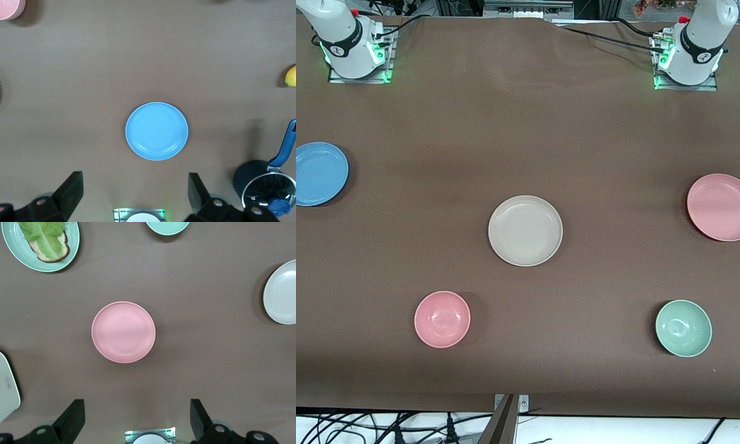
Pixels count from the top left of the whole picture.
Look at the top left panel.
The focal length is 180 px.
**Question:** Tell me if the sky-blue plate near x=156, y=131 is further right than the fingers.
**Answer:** yes

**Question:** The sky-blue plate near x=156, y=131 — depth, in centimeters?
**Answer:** Approximately 58.1 cm.

